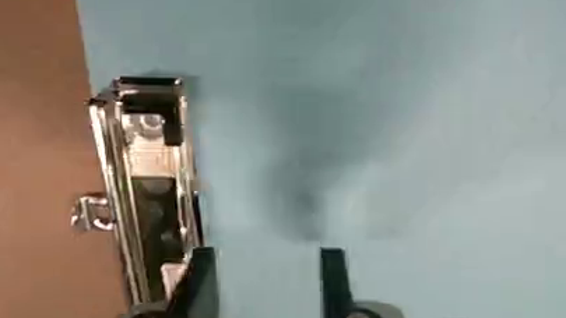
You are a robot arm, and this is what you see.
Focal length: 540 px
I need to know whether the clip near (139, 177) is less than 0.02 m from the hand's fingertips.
No
